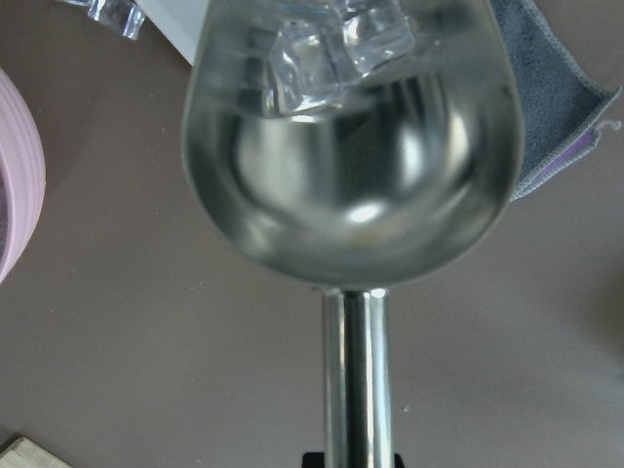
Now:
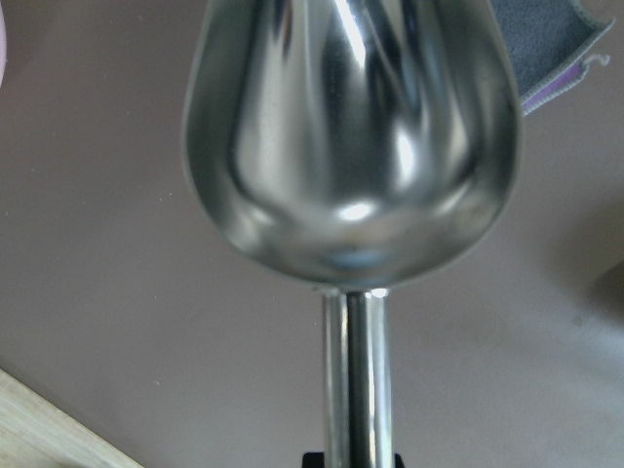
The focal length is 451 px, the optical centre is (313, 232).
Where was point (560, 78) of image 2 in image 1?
[573, 146]
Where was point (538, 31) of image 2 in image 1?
[544, 105]
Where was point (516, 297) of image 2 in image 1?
[557, 365]
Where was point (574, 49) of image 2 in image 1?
[584, 118]
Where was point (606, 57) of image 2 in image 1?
[618, 122]
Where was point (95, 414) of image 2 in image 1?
out of view
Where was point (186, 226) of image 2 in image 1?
[215, 313]
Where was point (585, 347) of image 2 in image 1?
out of view
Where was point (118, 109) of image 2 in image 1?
[147, 211]
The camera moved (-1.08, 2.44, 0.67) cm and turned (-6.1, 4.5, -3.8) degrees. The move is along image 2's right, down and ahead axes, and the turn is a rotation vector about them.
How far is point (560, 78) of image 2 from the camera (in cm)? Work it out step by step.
In image 1: (573, 146)
Lens distortion: small
Without the rotation = (573, 146) rotated by (6.1, -4.5, 3.8) degrees = (540, 116)
Disparity in y = 116 - 78 = 38 px
Pixels from centre = 116 - 232 = -116 px
Depth = (focal length × move down - pixels from centre × move ahead) / disparity = (451 × 2.44 - (-116) × 0.67) / 38 = (1100.44 - (-77.72)) / 38 = 1178.16 / 38 = 31.0 cm
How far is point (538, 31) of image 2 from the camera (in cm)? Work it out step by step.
In image 1: (544, 105)
Lens distortion: small
Without the rotation = (544, 105) rotated by (6.1, -4.5, 3.8) degrees = (517, 72)
Disparity in y = 72 - 31 = 41 px
Pixels from centre = 72 - 232 = -160 px
Depth = (focal length × move down - pixels from centre × move ahead) / disparity = (451 × 2.44 - (-160) × 0.67) / 41 = (1100.44 - (-107.2)) / 41 = 1207.64 / 41 = 29.5 cm
